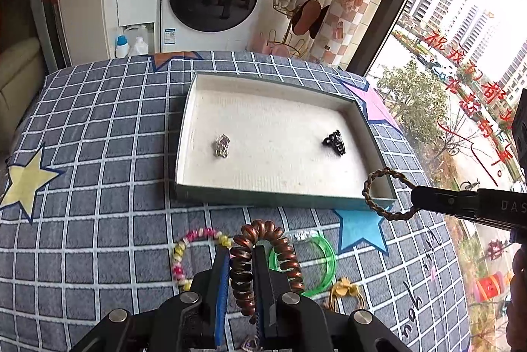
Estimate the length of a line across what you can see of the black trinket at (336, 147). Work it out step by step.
Actual span ≈ 3.8 cm
Edges: (328, 134), (342, 155)
Span in the image = √((342 − 328)² + (155 − 134)²) = 25 px
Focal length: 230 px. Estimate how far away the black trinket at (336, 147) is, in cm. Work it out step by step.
Depth = focal length × actual span / span in the image = 230 × 3.8 / 25 = 35.0 cm
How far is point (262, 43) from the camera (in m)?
1.185
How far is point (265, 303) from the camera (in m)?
0.077
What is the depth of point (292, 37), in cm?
121.6
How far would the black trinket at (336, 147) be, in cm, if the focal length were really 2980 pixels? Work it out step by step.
Depth = focal length × actual span / span in the image = 2980 × 3.8 / 25 = 453.0 cm
